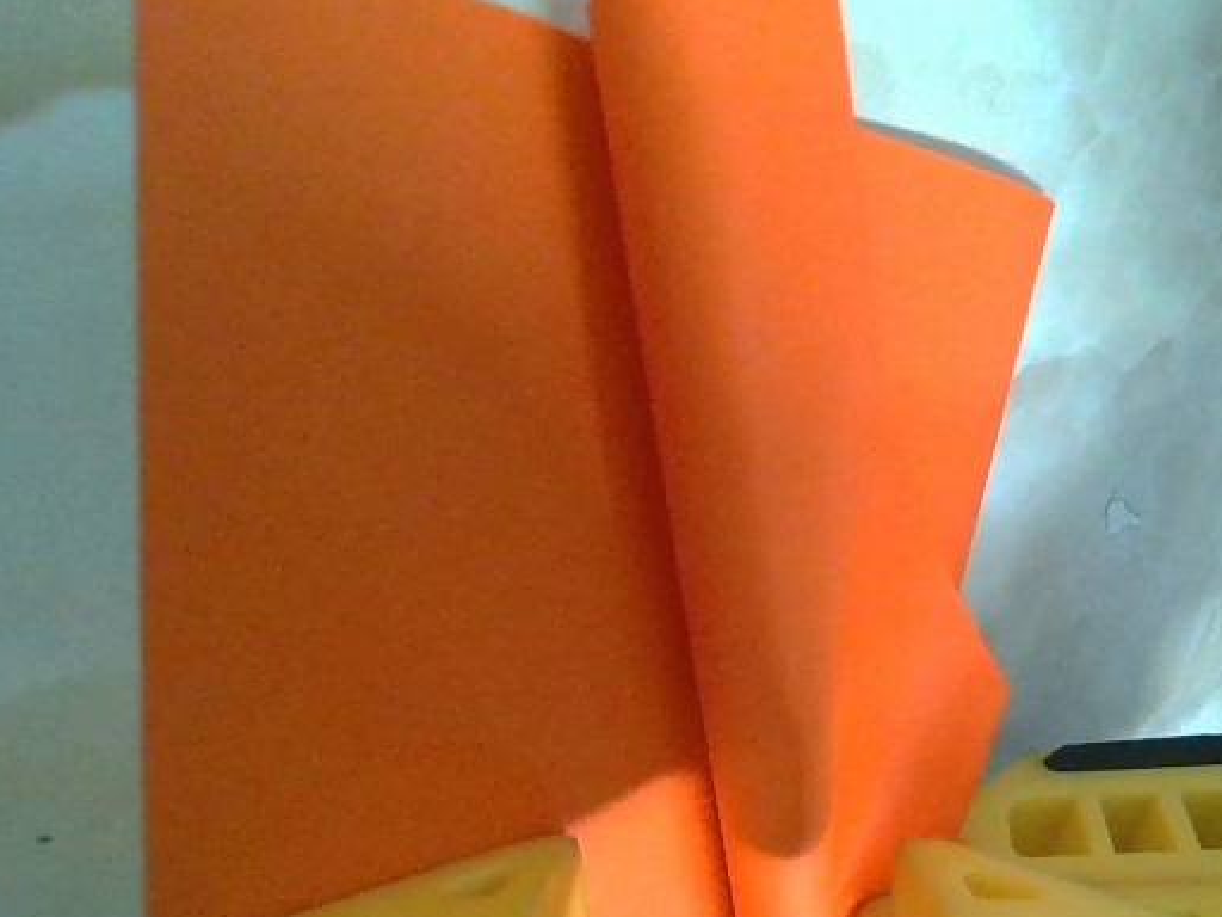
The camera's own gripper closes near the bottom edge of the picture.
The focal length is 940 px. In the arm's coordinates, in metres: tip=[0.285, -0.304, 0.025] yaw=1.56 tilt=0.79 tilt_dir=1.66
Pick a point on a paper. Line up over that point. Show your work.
Paper: at (385, 485)
Spot straight below the gripper: (701, 859)
Error right in the image ≈ -0.024 m
Error up in the image ≈ 0.045 m
Image right, in the arm's axes = (cos(yaw), sin(yaw)) = (cos(1.56), sin(1.56)) = (0.011, 1.000)
Image up, in the arm's axes = (-sin(yaw), cos(yaw)) = (-1.000, 0.011)
Move = error right × image right + error up × image up = -0.024 × (0.011, 1.000) + 0.045 × (-1.000, 0.011) = (-0.045, -0.024) m
Goal = tip + move = (0.285, -0.304) + (-0.045, -0.024) = (0.240, -0.328) m
Distance to move = √((-0.045)² + (-0.024)²) = 0.051 m
Already lined up (within 0.02 m)? 0.051 ≥ 0.02, so no
